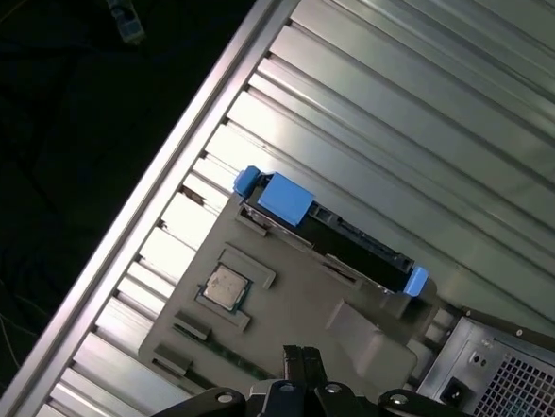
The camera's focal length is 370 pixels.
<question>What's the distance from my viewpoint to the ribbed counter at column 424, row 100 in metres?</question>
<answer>0.379 m</answer>
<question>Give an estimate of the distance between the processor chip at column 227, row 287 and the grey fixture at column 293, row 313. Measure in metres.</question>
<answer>0.068 m</answer>
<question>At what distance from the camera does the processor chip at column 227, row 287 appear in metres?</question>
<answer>0.344 m</answer>
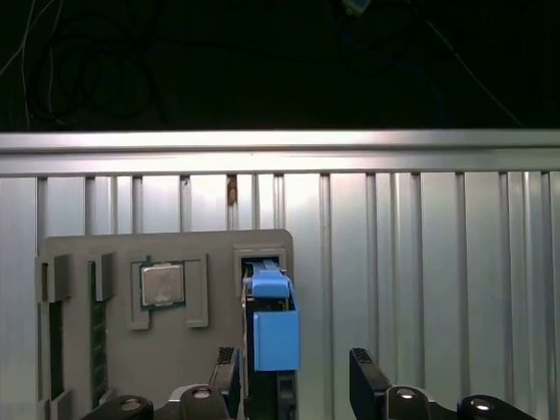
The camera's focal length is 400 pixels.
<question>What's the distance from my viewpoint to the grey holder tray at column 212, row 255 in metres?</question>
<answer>0.324 m</answer>
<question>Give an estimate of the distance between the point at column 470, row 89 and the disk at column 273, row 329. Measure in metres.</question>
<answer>1.259 m</answer>
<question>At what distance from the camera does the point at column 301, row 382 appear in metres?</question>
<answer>0.336 m</answer>
